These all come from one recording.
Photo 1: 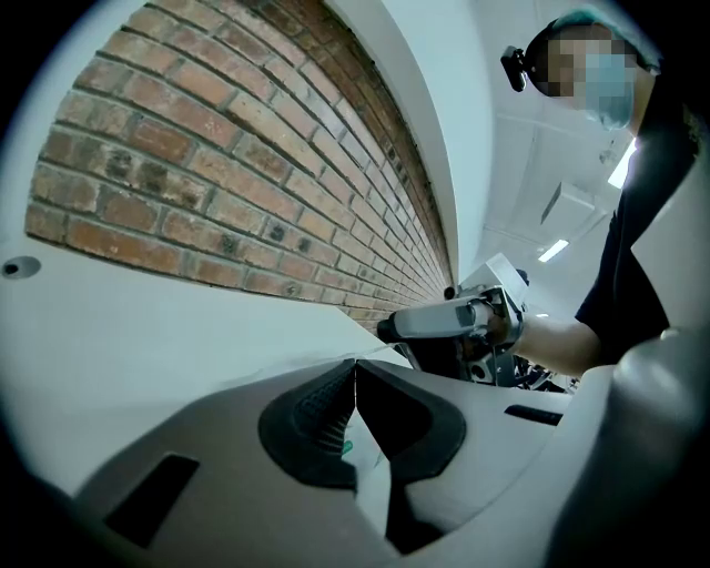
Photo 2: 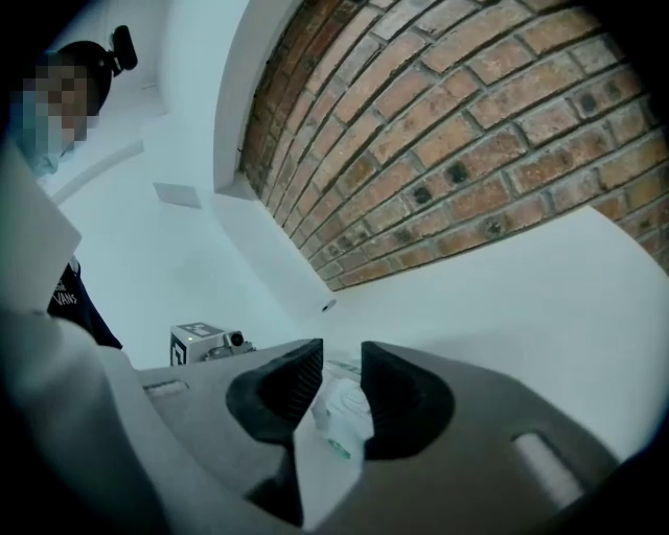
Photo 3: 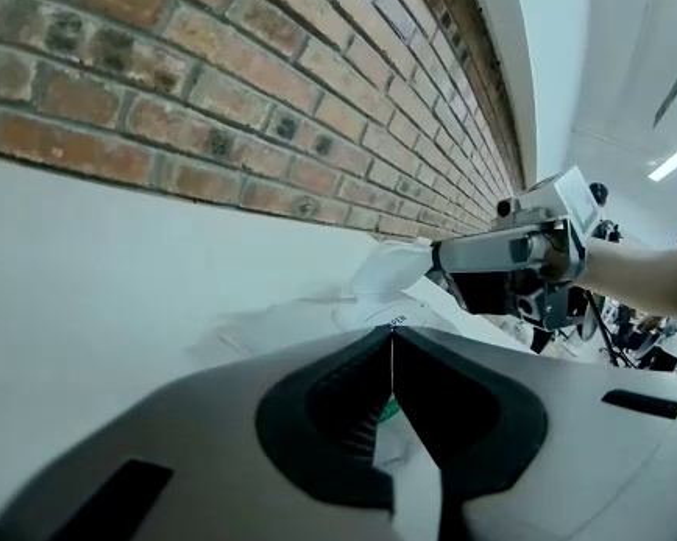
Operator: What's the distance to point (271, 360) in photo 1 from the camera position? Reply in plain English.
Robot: Point (271, 360) in photo 1 is at a depth of 23.2 centimetres.
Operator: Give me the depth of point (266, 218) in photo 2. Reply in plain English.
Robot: Point (266, 218) in photo 2 appears at a camera distance of 64.8 centimetres.
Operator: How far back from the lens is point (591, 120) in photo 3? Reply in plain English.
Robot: Relative to the camera, point (591, 120) in photo 3 sits at a depth of 167.5 centimetres.
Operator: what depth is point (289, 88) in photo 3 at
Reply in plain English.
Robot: Looking through the camera, point (289, 88) in photo 3 is about 29.1 centimetres away.
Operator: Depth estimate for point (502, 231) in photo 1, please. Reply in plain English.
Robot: Looking through the camera, point (502, 231) in photo 1 is about 304.8 centimetres away.
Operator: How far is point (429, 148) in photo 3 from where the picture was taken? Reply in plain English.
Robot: From the lens, point (429, 148) in photo 3 is about 56.8 centimetres away.
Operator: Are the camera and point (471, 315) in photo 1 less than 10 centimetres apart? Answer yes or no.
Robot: No.
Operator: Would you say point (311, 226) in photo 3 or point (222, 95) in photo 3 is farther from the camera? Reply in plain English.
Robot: Depth comparison of point (311, 226) in photo 3 and point (222, 95) in photo 3: the farther is point (311, 226) in photo 3.
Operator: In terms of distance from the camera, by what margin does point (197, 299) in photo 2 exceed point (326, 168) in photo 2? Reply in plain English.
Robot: Seen from the camera, point (197, 299) in photo 2 lies further off than point (326, 168) in photo 2 by about 10.9 centimetres.
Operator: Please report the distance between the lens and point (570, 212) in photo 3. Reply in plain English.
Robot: The camera sees point (570, 212) in photo 3 at a depth of 14.4 centimetres.
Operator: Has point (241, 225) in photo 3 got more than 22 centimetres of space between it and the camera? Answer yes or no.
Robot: Yes.
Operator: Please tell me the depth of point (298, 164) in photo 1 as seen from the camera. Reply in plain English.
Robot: The distance between the camera and point (298, 164) in photo 1 comes out to 31.1 centimetres.
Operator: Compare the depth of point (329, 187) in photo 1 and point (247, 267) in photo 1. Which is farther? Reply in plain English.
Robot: Comparing how far point (329, 187) in photo 1 and point (247, 267) in photo 1 are from the camera, the farther is point (329, 187) in photo 1.
